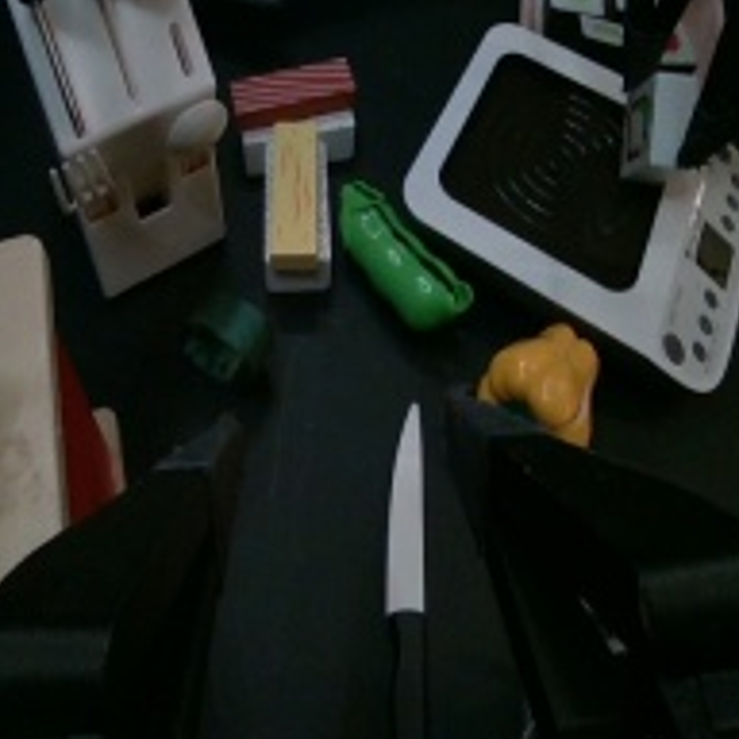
1. What's the z-distance of the white knife block @ [109, 71] from the camera (inches)? Tell me briefly.
About 9.4 inches.
2. How far is the stove @ [590, 167] from me, looking through this camera (inches)? Tell me briefly.
13.3 inches from the camera.
3. I'd like the distance from the camera to the green pod @ [409, 255]. In inches, please. Tell me briefly.
12.2 inches, roughly.
4. So how far away from us is pixel [332, 101] in this picture (inches)? Tell me briefly.
13.7 inches from the camera.
5. Does the yellow stick @ [294, 205] lie beyond 6 inches of the camera?
yes
6. How much distance separates the camera from pixel [279, 687] (inches)? Tell me briefly.
Roughly 10.0 inches from the viewpoint.
7. So how far away from us is pixel [298, 259] in this picture (inches)? Tell me briefly.
The camera is 12.1 inches from pixel [298, 259].
8. Could you check which is nearer to the camera, pixel [706, 244] or pixel [321, 663]? Tell me briefly.
Pixel [321, 663].
